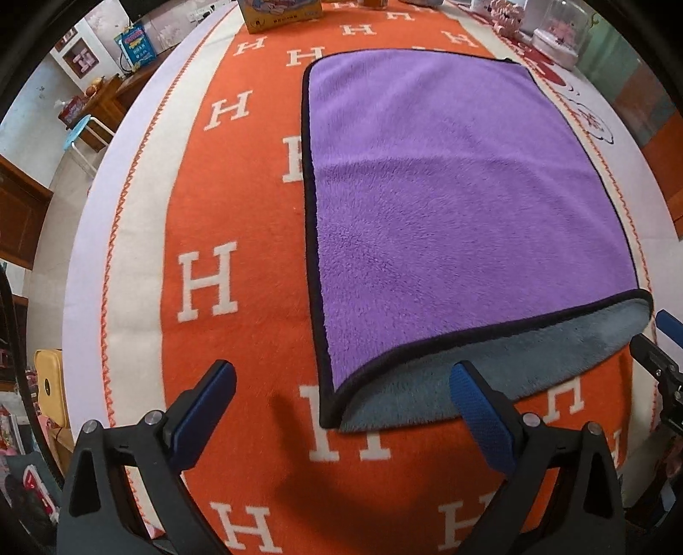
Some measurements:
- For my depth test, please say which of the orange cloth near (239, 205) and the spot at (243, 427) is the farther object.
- The orange cloth near (239, 205)
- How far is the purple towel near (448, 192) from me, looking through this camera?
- 15.0 cm
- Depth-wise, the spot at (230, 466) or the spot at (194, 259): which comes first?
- The spot at (230, 466)
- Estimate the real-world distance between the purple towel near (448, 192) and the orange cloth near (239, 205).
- 13.9 cm
